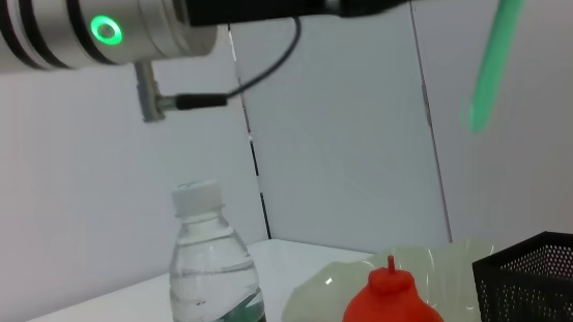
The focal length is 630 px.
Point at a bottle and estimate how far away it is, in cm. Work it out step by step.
Pixel: (218, 305)
Endpoints: (170, 290), (257, 275)
Size in the image = √((257 - 170)² + (290 - 275)²) = 88 px
Real size ≈ 5.7 cm
Depth = focal length × real size / size in the image = 630 × 5.7 / 88 = 40.8 cm
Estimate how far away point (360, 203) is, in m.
0.839
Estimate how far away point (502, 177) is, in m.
0.647
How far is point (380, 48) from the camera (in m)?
0.749
